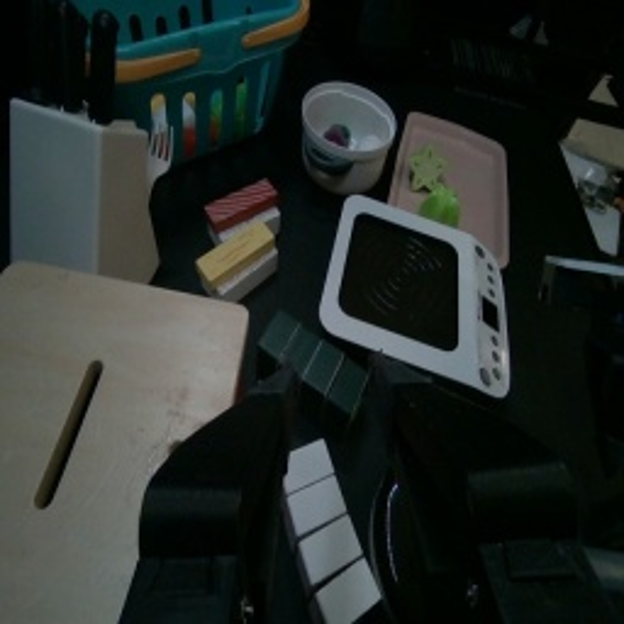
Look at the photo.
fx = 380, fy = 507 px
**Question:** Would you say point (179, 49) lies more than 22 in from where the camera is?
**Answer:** no

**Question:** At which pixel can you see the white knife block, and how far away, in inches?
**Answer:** (74, 184), 11.5 in

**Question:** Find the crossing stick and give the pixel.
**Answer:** I don't see a crossing stick.

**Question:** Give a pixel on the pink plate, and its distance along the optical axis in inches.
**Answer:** (464, 159), 22.6 in

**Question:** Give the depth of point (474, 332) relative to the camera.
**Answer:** Point (474, 332) is at a depth of 14.5 in.

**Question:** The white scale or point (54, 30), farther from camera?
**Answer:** Of the white scale and point (54, 30), the one sitting further away is the white scale.

